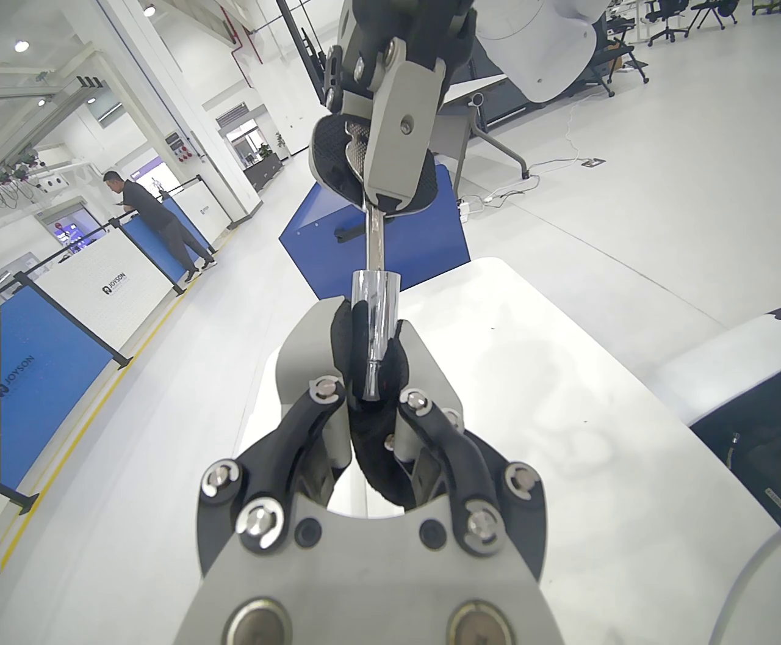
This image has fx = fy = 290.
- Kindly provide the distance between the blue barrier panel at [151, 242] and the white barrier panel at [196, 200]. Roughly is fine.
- 62 inches
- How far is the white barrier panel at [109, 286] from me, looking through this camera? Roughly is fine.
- 122 inches
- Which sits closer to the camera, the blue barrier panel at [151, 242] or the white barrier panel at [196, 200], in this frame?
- the blue barrier panel
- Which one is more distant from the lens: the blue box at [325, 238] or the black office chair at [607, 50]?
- the black office chair
